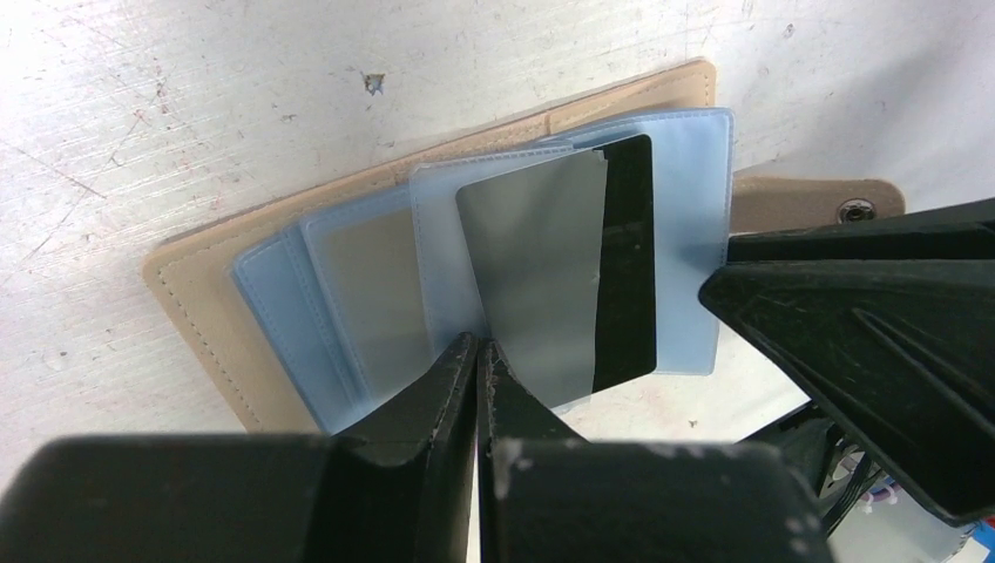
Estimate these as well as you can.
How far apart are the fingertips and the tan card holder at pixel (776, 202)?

approximately 4.9 inches

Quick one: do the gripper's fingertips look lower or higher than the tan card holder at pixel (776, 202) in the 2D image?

lower

